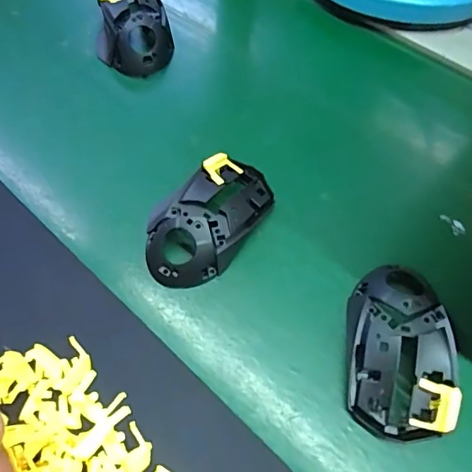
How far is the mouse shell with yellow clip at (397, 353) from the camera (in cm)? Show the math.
Opposite edges: (403, 267), (403, 442)
Real span ≈ 11.6 cm
Apparent span = 442 - 267 = 175 px
Focal length ≈ 460 px
Distance = focal length × real span / apparent span = 460 × 11.6 / 175 = 30.5 cm
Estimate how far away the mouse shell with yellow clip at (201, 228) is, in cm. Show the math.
Opposite edges: (249, 165), (158, 283)
Real span ≈ 11.4 cm
Apparent span = √((249 - 158)² + (283 - 165)²) = 149 px
Distance = focal length × real span / apparent span = 460 × 11.4 / 149 = 35.2 cm
